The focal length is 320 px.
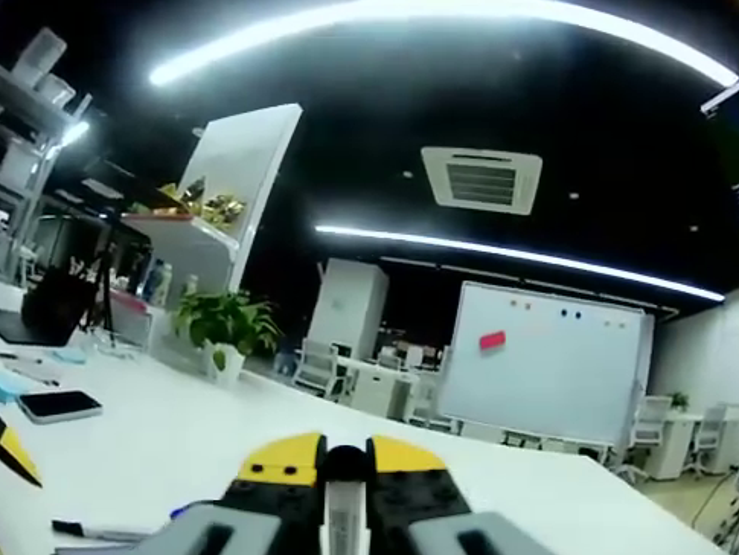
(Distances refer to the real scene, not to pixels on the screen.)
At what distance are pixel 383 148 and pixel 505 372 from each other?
222.3cm

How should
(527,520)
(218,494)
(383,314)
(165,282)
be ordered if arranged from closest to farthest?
(218,494)
(527,520)
(165,282)
(383,314)

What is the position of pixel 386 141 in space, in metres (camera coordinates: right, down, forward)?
(0.158, -1.188, 2.622)

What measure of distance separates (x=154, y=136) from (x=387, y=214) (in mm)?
3109

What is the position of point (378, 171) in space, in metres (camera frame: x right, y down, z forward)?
(0.100, -1.061, 3.099)

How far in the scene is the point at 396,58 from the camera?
1.738 metres

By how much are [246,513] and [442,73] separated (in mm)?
2275

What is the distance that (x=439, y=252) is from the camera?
522.8cm

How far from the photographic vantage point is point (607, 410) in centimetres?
98.3

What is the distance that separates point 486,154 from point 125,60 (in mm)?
3318

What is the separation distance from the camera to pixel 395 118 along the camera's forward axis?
2.311m

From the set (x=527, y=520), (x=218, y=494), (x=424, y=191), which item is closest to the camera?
(x=218, y=494)

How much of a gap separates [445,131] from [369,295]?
403.6 centimetres

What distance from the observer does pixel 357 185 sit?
11.371ft

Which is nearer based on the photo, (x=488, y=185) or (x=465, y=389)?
(x=465, y=389)

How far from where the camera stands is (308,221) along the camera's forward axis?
4.708m

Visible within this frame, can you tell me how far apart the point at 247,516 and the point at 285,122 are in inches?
66.48

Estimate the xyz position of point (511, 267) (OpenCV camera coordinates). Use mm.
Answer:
(2356, -167, 4971)

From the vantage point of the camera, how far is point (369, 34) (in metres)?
1.583

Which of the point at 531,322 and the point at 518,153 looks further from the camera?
the point at 518,153

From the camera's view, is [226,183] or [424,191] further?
[424,191]

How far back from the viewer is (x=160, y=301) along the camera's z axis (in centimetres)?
106.5

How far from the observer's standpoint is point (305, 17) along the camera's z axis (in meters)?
1.368
